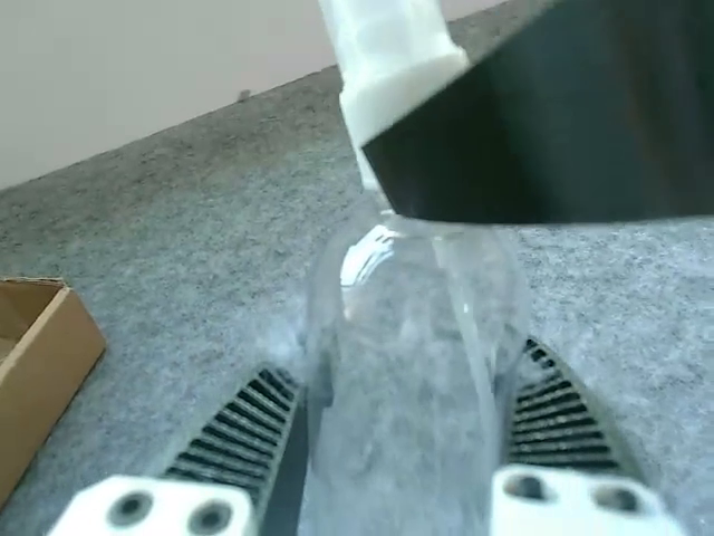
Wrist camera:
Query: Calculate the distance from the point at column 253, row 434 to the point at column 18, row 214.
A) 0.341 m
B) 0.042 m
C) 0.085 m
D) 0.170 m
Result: A
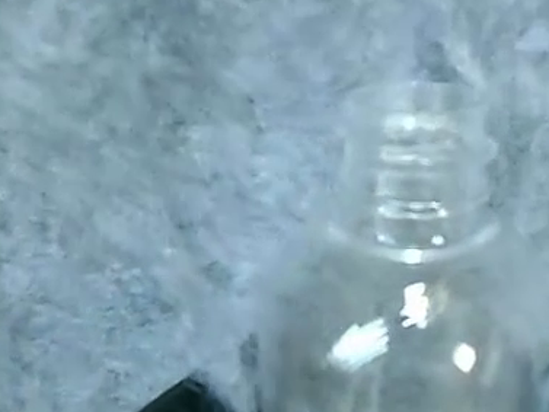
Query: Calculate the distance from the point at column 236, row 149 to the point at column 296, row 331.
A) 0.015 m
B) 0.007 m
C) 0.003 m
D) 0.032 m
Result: D
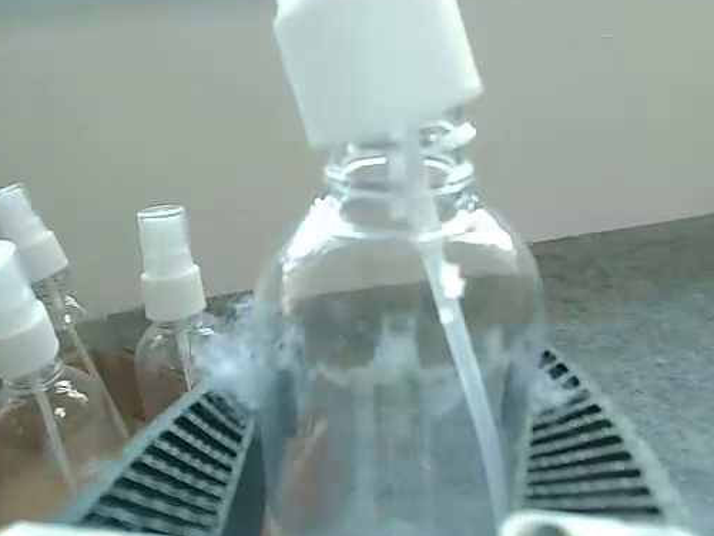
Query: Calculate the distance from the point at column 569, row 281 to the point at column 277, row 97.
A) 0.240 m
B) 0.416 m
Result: A
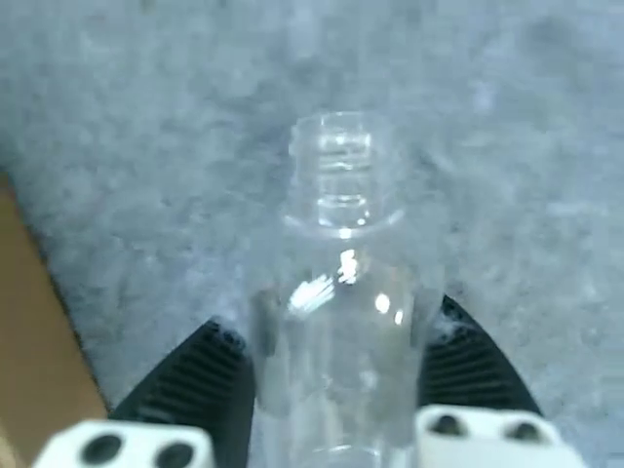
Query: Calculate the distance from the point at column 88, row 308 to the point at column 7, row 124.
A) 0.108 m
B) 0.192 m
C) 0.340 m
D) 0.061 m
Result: D
